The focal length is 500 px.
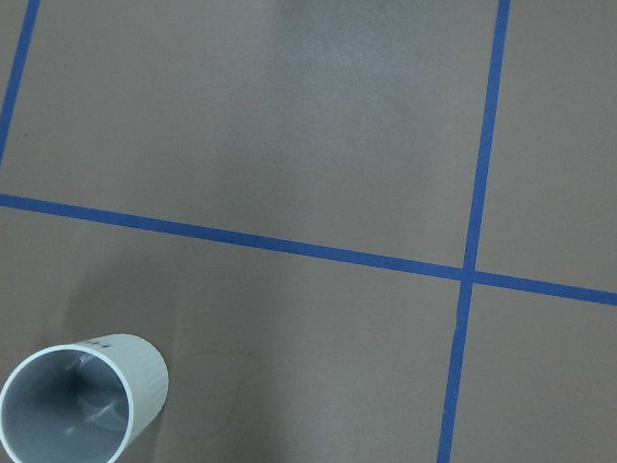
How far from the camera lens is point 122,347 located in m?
0.351

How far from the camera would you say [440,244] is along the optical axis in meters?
0.414

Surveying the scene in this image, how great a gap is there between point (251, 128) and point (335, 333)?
0.183 metres

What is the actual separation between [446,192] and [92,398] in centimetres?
32.8

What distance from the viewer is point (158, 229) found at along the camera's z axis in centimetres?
41.2

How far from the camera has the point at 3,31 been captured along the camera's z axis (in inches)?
16.80

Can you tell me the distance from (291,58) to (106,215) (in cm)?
20.2

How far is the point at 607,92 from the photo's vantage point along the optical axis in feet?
1.404

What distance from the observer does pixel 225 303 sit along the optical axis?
407mm

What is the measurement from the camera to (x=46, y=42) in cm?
42.6

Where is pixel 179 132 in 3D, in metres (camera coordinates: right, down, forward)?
(-0.108, -0.083, 0.420)

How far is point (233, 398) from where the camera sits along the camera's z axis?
400 mm

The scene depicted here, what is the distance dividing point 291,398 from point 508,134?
0.280 m

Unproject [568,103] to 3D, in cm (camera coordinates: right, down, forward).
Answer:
(21.9, -10.8, 42.7)

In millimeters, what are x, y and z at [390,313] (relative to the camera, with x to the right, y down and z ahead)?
(66, 66, 408)

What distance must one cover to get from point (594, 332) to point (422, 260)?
149 millimetres

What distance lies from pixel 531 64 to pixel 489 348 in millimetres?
241

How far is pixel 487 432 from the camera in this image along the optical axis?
1.310 ft
